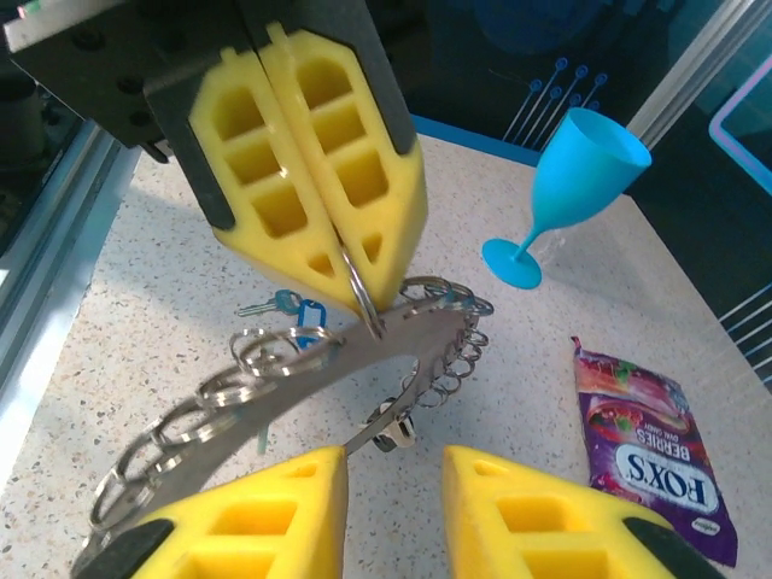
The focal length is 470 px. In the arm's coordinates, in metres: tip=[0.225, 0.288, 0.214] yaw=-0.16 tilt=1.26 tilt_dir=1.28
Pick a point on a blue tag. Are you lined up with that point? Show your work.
Blue tag: pixel (304, 316)
Going straight down, the gripper lands: below the image
Error right in the image ≈ 0.005 m
Error up in the image ≈ 0.204 m
Image right, in the arm's axes = (cos(yaw), sin(yaw)) = (cos(-0.16), sin(-0.16)) = (0.987, -0.159)
Image up, in the arm's axes = (-sin(yaw), cos(yaw)) = (0.159, 0.987)
Move = error right × image right + error up × image up = 0.005 × (0.987, -0.159) + 0.204 × (0.159, 0.987) = (0.037, 0.201) m
New position = tip + move = (0.225, 0.288) + (0.037, 0.201) = (0.262, 0.489) m
Length of the move = √(0.037² + 0.201²) = 0.204 m
Lined up (within 0.02 m)? 0.204 ≥ 0.02, so no
